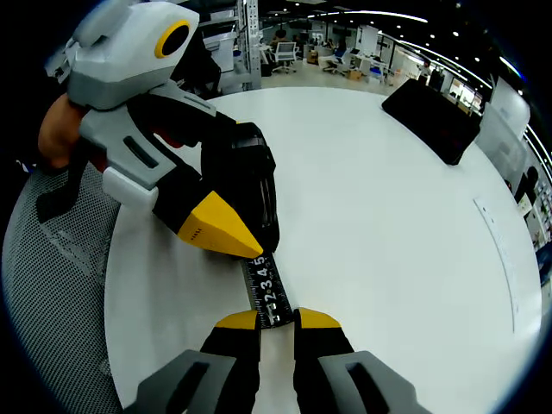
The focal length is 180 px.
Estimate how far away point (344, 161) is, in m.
0.21
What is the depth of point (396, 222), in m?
0.16
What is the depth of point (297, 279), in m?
0.14
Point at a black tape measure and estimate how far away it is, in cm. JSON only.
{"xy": [267, 293], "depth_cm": 11.2}
